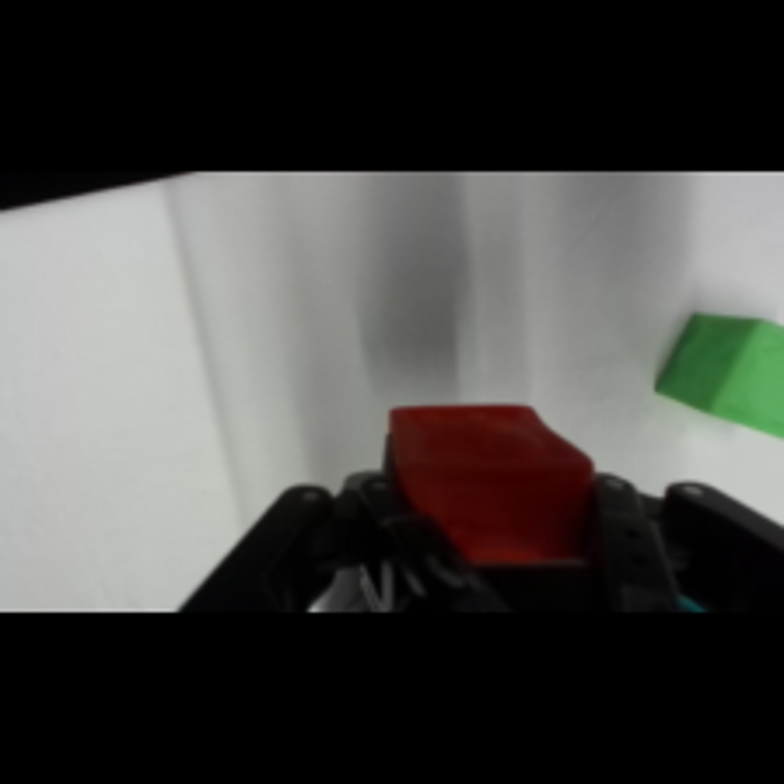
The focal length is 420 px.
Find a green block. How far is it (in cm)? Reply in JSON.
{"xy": [729, 369], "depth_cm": 22.7}
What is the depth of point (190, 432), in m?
0.293
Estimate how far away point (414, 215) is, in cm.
25.9
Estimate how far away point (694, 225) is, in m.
0.256
